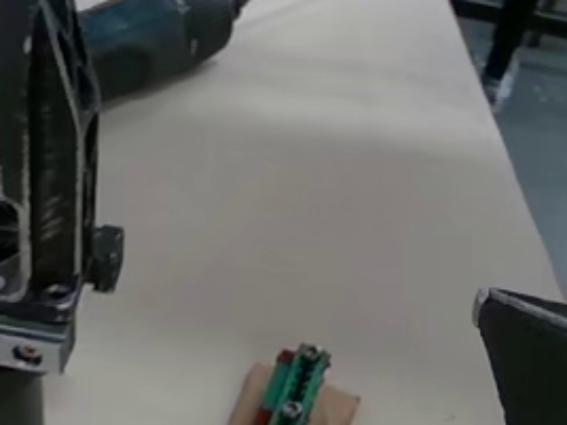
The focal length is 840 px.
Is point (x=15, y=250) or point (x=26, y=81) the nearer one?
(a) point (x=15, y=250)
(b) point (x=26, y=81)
b
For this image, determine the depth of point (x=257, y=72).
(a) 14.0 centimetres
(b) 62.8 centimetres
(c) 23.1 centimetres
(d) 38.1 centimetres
d
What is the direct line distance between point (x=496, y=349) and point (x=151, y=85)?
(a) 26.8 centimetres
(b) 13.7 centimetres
a
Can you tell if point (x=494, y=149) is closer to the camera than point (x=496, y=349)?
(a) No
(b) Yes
a
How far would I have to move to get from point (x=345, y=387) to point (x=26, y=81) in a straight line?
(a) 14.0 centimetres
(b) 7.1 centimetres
a
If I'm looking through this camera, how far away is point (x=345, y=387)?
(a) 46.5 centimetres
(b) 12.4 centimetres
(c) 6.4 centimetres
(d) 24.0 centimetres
d
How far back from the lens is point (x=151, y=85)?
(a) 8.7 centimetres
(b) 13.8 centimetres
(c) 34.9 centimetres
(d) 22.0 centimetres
c
